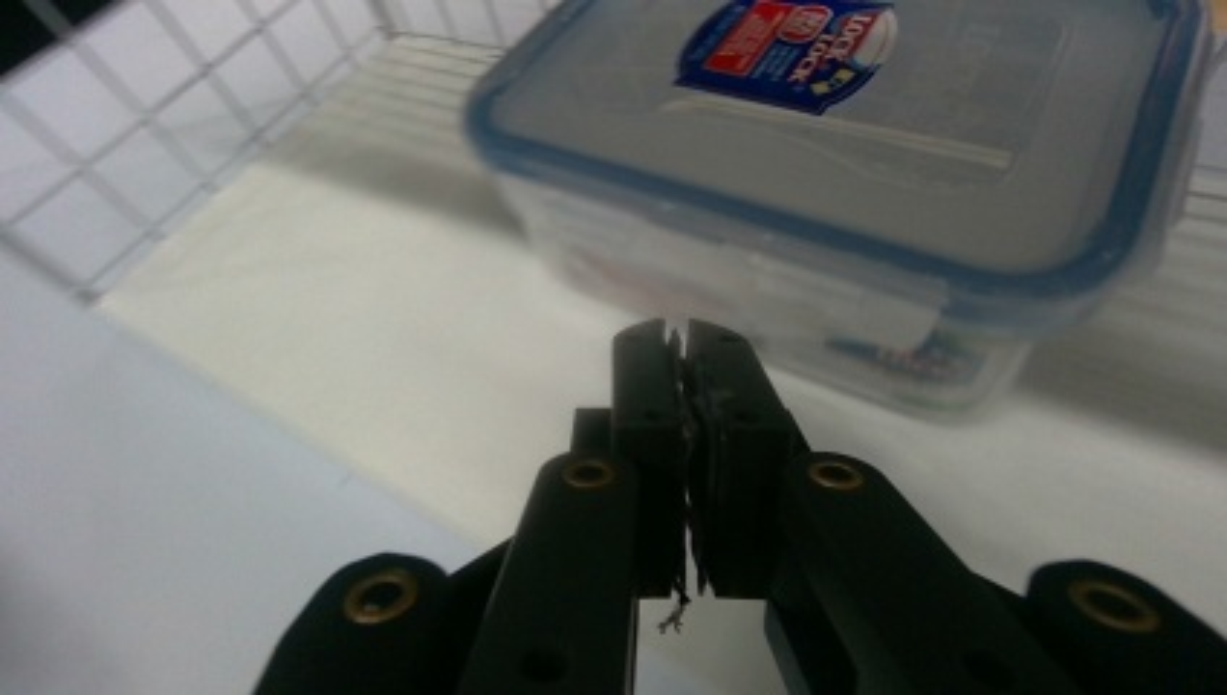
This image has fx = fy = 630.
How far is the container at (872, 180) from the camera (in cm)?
10.6
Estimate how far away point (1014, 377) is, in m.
0.131
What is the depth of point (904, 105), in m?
0.108
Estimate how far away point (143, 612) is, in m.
0.153
